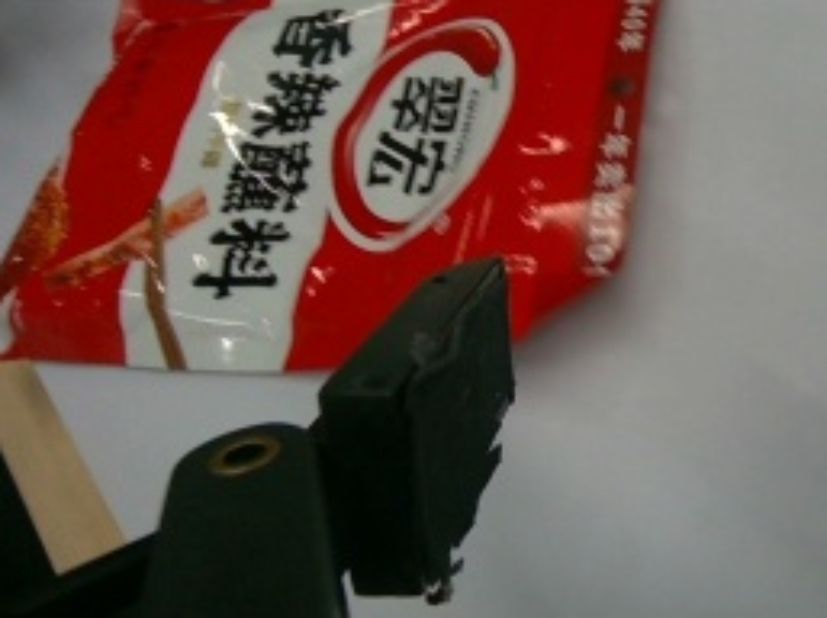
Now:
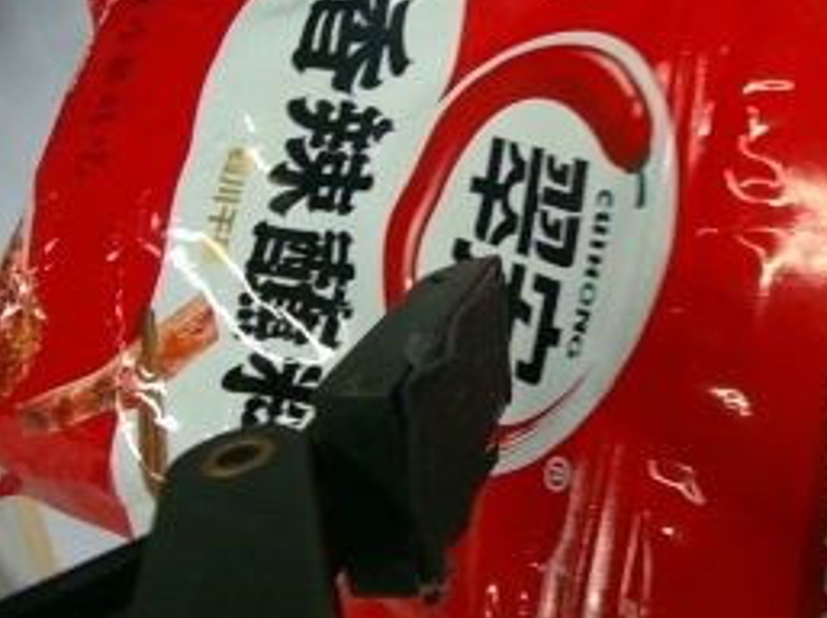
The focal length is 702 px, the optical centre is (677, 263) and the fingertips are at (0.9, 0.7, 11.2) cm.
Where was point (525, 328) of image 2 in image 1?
[423, 168]
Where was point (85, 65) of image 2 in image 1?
[113, 69]
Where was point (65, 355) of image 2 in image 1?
[90, 233]
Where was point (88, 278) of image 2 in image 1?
[113, 184]
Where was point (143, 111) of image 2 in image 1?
[159, 88]
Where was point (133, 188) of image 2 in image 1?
[151, 130]
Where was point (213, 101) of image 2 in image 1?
[212, 79]
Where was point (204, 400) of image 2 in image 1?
[195, 251]
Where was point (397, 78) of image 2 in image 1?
[343, 58]
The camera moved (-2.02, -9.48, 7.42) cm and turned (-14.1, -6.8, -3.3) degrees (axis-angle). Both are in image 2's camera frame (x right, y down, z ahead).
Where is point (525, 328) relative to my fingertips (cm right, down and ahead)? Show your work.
In image 1: (423, 168)
Lens distortion: small
Without the rotation = (423, 168) rotated by (14.1, 6.8, 3.3) degrees = (511, -24)
Disparity in y = -24 - 328 = -352 px
Pixels from centre = -24 - 263 = -287 px
Depth = (focal length * move down - pixels from centre * move ahead) / disparity = (702 * (-9.48) - (-287) * 7.42) / (-352) = (-6654.96 - (-2129.54)) / (-352) = -4525.42 / (-352) = 12.9 cm
Right of the camera = (x - centre x) * depth / focal length = (525 - 677) * 12.9 / 702 = -2.8 cm
Down from the camera = (y - centre y) * depth / focal length = (328 - 263) * 12.9 / 702 = 1.2 cm
From the fingertips = (right, down, depth) - fingertips = (-2.8, 1.2, 12.9) - (0.9, 0.7, 11.2) = (-3.7, 0.5, 1.7) cm
Between the fingers? maybe
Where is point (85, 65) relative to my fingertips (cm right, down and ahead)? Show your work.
In image 1: (113, 69)
Lens distortion: small
Without the rotation = (113, 69) rotated by (14.1, 6.8, 3.3) degrees = (205, -140)
Disparity in y = -140 - 65 = -205 px
Pixels from centre = -140 - 263 = -403 px
Depth = (focal length * move down - pixels from centre * move ahead) / disparity = (702 * (-9.48) - (-403) * 7.42) / (-205) = (-6654.96 - (-2990.26)) / (-205) = -3664.7 / (-205) = 17.9 cm
Right of the camera ≈ -15.3 cm
Down from the camera ≈ -5.1 cm
From the fingertips = (right, down, depth) - fingertips = (-15.3, -5.1, 17.9) - (0.9, 0.7, 11.2) = (-16.2, -5.8, 6.7) cm
Between the fingers? no
